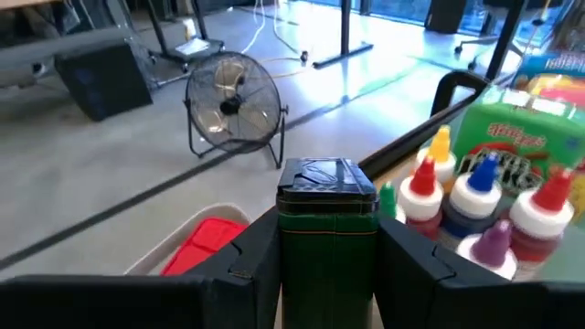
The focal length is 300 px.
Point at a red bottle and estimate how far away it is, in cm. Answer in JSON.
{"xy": [539, 214], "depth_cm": 17.5}
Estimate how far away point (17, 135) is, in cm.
216.8
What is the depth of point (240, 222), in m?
0.20
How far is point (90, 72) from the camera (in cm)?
207.1
